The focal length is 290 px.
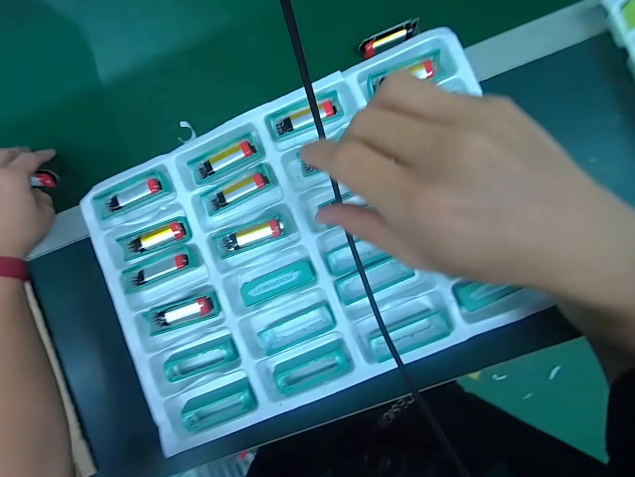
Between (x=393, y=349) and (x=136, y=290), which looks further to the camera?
(x=136, y=290)

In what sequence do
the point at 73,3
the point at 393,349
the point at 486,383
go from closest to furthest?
the point at 393,349
the point at 73,3
the point at 486,383

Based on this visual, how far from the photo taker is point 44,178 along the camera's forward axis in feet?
1.167

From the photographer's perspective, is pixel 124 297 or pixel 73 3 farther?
pixel 73 3

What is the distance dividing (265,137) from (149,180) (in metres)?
0.142

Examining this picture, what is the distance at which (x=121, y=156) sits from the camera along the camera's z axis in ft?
1.324

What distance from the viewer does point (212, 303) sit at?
32.2cm

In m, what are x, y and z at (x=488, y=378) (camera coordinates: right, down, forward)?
(0.615, 0.503, 1.056)

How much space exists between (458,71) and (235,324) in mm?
360

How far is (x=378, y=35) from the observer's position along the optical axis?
0.331 metres

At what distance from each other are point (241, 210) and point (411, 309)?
217mm

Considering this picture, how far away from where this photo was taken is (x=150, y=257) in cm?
33.7

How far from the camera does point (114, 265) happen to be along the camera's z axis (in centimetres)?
33.5

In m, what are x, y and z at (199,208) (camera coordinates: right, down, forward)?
(-0.133, -0.034, 0.333)

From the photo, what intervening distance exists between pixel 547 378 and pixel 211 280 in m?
1.194

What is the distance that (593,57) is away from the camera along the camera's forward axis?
31.3cm

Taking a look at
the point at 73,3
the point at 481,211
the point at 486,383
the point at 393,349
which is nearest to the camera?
the point at 481,211

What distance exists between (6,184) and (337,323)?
0.365 metres

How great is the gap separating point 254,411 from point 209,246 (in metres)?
0.185

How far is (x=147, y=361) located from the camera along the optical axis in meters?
0.326

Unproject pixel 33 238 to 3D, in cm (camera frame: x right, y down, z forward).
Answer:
(-29.7, 0.0, 30.7)

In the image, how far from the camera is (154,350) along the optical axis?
33.3 centimetres

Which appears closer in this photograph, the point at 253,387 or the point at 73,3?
the point at 253,387
